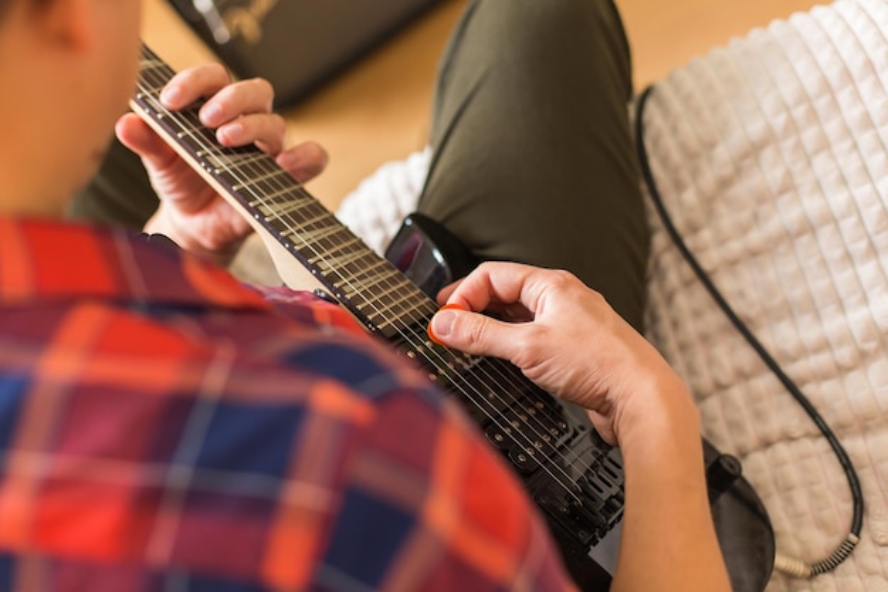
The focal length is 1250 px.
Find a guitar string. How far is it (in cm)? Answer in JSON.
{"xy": [416, 335], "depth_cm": 105.9}
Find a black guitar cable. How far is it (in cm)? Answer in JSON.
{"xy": [768, 358], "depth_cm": 118.0}
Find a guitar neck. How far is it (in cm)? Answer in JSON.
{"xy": [287, 213], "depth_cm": 111.3}
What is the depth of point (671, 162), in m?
1.291
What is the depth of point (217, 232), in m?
1.256
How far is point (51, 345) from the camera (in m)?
0.687
